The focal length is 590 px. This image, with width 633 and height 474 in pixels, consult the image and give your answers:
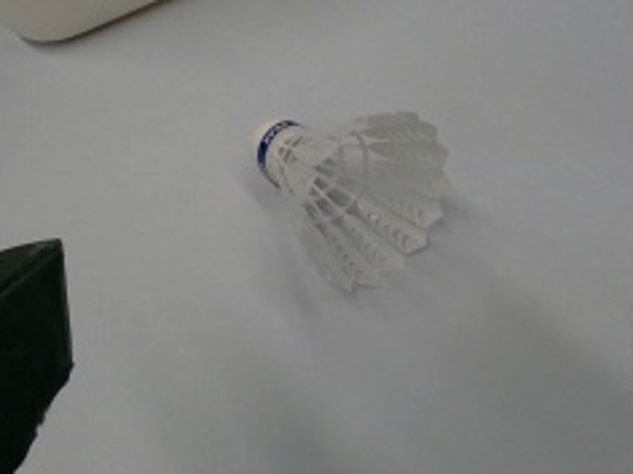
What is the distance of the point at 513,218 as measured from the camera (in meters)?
0.23

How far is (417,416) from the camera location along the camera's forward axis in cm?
18.1

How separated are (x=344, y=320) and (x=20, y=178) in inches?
6.53

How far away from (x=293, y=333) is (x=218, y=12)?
0.724 feet

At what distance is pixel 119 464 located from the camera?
7.06 inches

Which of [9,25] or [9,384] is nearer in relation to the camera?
[9,384]

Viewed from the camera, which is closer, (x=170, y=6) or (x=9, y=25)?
(x=9, y=25)

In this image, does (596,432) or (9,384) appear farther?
(596,432)

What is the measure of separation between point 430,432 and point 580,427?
0.04m

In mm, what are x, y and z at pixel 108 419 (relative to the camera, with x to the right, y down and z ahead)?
(-67, 59, 188)

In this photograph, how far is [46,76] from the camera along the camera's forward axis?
30.9 centimetres

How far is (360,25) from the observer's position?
1.044 ft

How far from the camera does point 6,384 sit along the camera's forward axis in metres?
0.07

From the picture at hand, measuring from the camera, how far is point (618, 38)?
295 millimetres

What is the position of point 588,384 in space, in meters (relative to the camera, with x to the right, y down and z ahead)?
(0.083, 0.045, 0.183)

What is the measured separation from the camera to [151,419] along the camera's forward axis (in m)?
0.19

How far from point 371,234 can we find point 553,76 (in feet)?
0.43

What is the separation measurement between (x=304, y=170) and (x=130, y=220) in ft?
0.30

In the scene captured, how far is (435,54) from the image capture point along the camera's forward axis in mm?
297

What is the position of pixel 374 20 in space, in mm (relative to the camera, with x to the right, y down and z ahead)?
(32, -121, 321)

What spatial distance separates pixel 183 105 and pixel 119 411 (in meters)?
0.15

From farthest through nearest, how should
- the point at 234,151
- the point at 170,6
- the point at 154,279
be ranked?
the point at 170,6
the point at 234,151
the point at 154,279

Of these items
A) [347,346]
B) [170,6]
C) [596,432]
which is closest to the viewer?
[596,432]
